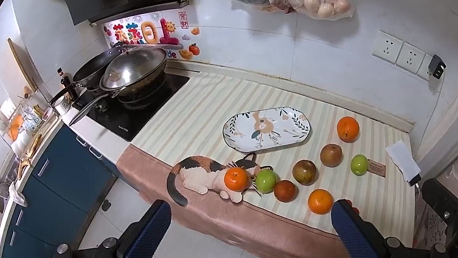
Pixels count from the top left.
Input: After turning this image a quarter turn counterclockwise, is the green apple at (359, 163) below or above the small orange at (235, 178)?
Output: above
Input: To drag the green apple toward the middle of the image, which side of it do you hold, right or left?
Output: left
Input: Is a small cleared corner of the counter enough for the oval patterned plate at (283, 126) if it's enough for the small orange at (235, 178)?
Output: no
